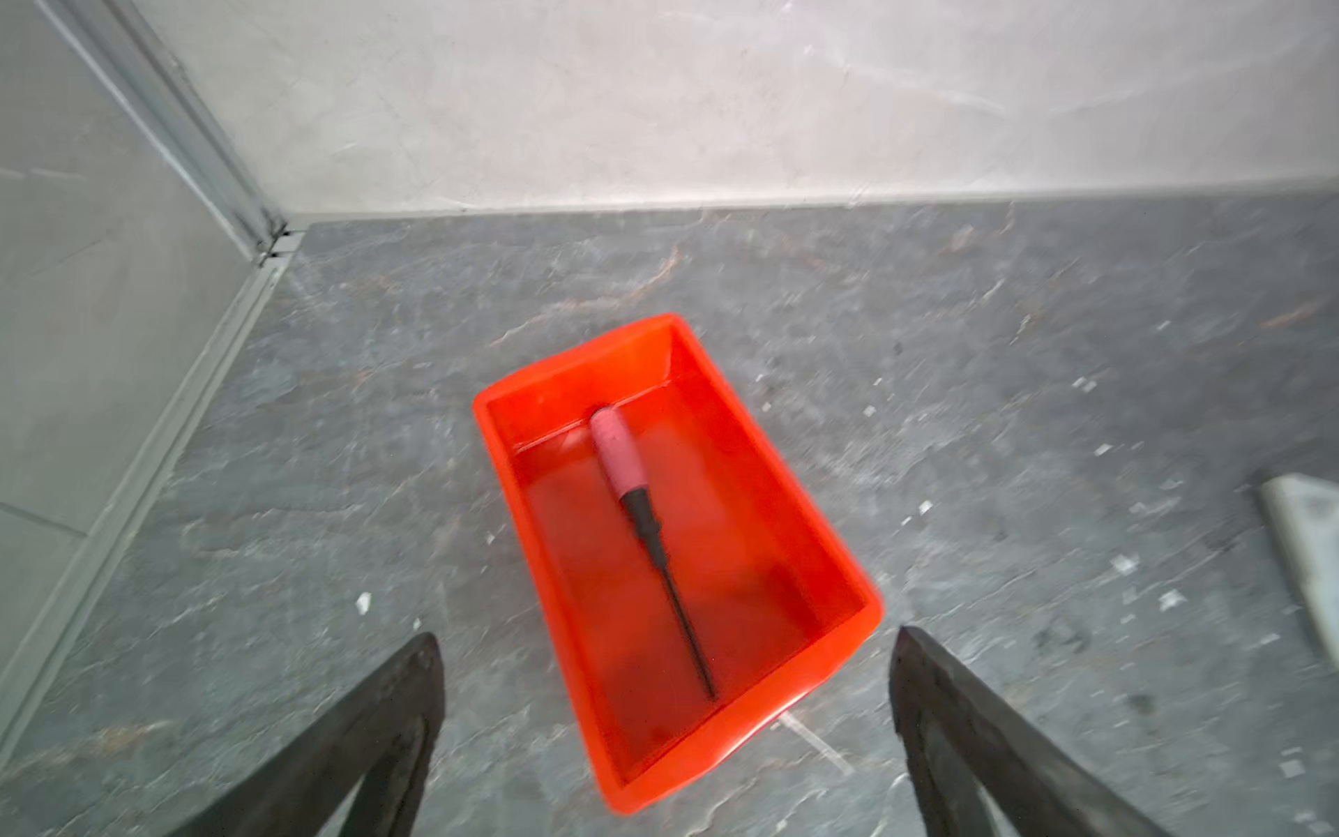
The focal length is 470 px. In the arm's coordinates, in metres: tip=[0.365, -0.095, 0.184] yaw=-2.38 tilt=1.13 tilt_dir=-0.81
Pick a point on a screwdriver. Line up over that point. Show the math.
Screwdriver: pixel (625, 472)
Spot straight below the gripper: (667, 738)
Gap right in the image: about -0.024 m
Gap up in the image: about 0.120 m
Image right, in the arm's axes = (cos(yaw), sin(yaw)) = (cos(-2.38), sin(-2.38)) = (-0.724, -0.690)
Image up, in the arm's axes = (-sin(yaw), cos(yaw)) = (0.690, -0.724)
Move = gap right * image right + gap up * image up = -0.024 * (-0.724, -0.690) + 0.120 * (0.690, -0.724) = (0.100, -0.070) m
New position = tip + move = (0.365, -0.095) + (0.100, -0.070) = (0.465, -0.165) m
Distance to move = sqrt(0.100^2 + (-0.070)^2) = 0.122 m
Lined up to begin with (within 0.02 m)? 0.122 >= 0.02, so no
